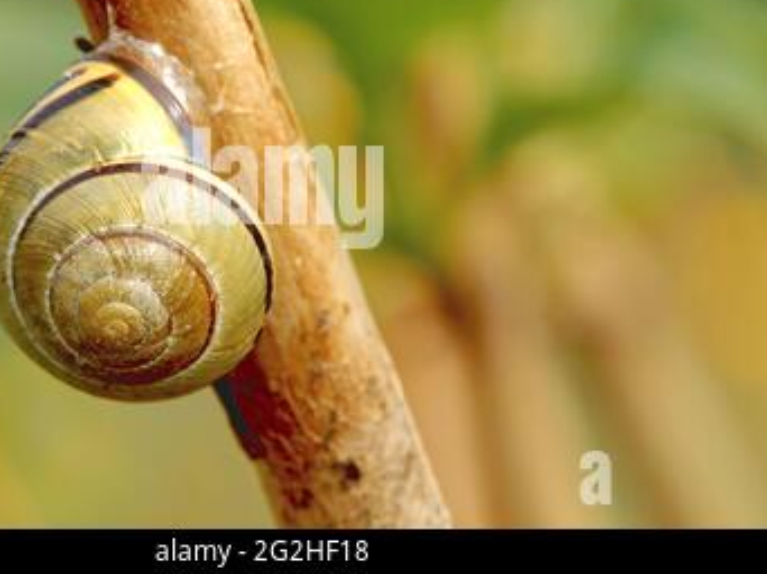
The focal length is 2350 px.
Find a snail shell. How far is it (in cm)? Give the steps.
Pixel: (119, 241)
Edges: (57, 84), (182, 389)
Span in the image = √((182 − 57)² + (389 − 84)²) = 330 px
Real span ≈ 2.0 cm
Depth = focal length × real span / span in the image = 2350 × 2.0 / 330 = 14.2 cm
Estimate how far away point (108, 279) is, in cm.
14.2
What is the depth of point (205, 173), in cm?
13.9
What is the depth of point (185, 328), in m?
0.142
